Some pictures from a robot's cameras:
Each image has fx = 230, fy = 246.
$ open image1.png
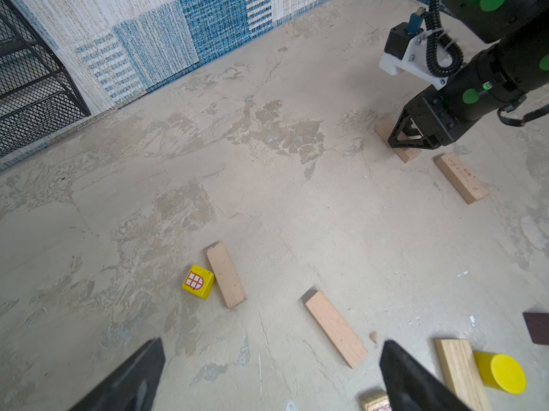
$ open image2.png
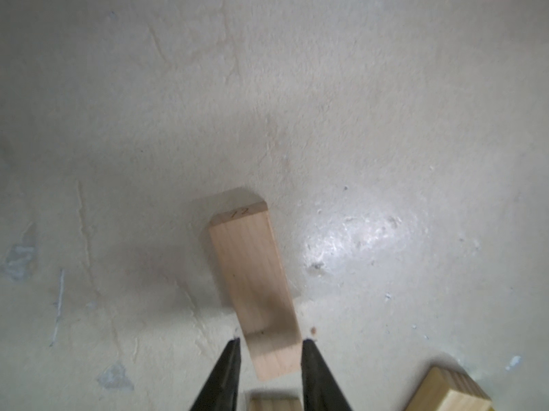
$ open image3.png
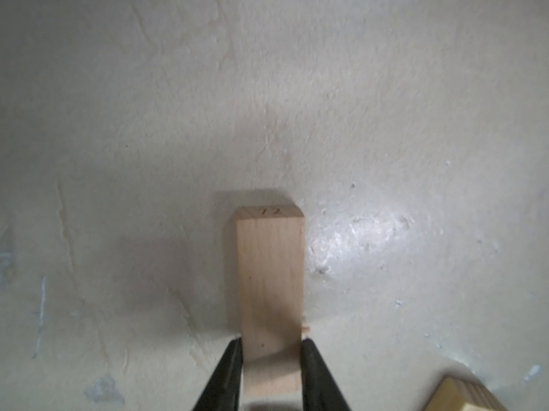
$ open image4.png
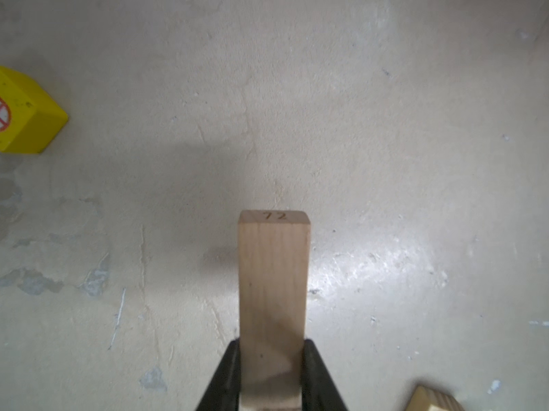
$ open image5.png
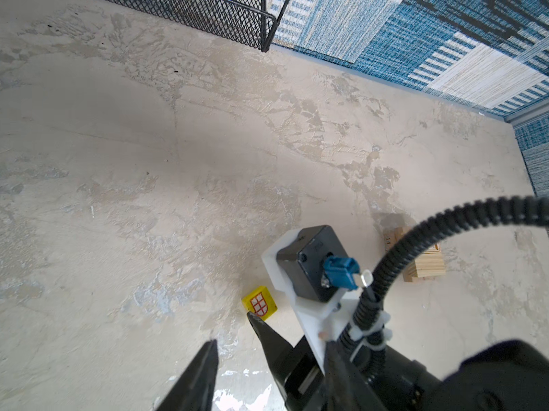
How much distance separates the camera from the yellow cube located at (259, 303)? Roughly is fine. Roughly 26 centimetres.
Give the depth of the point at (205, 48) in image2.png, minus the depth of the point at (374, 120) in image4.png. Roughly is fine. -5 centimetres.
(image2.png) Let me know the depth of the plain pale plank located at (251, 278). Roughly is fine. Roughly 10 centimetres.
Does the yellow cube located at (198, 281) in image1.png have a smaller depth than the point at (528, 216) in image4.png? No.
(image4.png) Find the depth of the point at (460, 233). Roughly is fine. Roughly 14 centimetres.
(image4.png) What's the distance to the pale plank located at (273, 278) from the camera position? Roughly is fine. Roughly 8 centimetres.
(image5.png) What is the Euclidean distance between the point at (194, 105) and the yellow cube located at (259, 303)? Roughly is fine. Roughly 25 centimetres.
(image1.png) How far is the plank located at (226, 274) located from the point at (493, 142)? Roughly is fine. Roughly 46 centimetres.
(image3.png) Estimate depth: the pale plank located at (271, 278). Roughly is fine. Roughly 8 centimetres.
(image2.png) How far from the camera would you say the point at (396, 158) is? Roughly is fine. Roughly 10 centimetres.
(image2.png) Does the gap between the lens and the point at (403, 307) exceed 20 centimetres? No.
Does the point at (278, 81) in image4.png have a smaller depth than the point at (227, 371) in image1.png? Yes.
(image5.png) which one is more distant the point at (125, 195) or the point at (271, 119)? The point at (271, 119).
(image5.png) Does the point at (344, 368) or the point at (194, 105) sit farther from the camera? The point at (194, 105).
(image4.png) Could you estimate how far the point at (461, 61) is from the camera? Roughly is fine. Roughly 13 centimetres.
